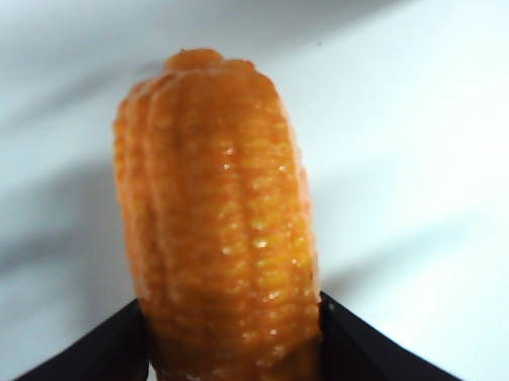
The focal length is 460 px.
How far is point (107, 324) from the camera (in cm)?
10.8
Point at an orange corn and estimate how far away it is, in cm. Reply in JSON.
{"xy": [211, 178], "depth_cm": 10.3}
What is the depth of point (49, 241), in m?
0.165
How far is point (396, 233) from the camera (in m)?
0.169
